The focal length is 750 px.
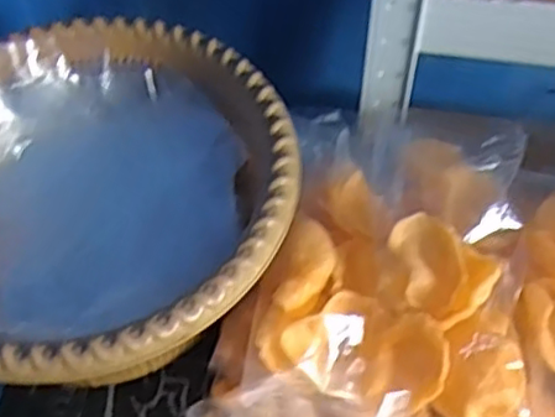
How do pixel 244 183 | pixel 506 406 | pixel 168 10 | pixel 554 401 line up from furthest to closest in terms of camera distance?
1. pixel 168 10
2. pixel 244 183
3. pixel 554 401
4. pixel 506 406

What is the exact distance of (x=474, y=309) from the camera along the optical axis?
1.366 feet

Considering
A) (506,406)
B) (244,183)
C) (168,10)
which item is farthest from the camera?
(168,10)

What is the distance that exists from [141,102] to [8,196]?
0.377 ft

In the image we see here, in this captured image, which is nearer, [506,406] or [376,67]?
[506,406]

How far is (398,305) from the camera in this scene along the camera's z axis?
42.7 centimetres

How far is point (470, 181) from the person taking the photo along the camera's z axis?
49.2cm

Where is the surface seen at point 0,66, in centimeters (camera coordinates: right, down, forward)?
(-19.1, -9.8, 51.1)

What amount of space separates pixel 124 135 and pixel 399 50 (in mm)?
203

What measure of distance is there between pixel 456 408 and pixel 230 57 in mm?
260

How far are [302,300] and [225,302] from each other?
49 mm

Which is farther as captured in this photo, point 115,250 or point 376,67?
point 376,67

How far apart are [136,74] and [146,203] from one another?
99 mm

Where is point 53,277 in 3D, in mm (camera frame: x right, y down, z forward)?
(-141, 43, 465)

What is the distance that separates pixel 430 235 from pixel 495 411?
101 millimetres

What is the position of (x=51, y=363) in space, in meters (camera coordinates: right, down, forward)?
(-0.115, 0.078, 0.375)

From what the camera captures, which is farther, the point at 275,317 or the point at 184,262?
the point at 184,262

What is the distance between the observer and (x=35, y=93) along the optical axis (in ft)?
1.724

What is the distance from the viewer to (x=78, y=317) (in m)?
0.442

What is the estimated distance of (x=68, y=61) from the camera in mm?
527

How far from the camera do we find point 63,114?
532mm

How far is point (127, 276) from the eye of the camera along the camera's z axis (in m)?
0.467

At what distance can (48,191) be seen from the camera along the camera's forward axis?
0.514 meters
